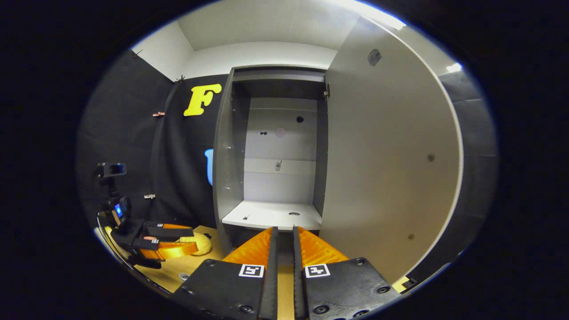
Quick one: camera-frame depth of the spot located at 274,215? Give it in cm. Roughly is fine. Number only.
50
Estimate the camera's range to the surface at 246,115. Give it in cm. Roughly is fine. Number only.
66
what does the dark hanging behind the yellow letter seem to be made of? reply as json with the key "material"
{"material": "fabric"}
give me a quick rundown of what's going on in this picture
a gripper with orange and black fingers is pointing toward a tall cabinet that's standing open and looks mostly empty inside. to the left there's a dark backdrop with a yellow letter f and part of a blue shape on it, and another orange and black gripper-like device sits below. the whole view is a round fisheye image with black around the edges.
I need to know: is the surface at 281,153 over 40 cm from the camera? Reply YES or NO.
YES.
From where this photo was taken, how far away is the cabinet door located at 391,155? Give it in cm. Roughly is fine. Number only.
16
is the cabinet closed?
no, it's standing open.
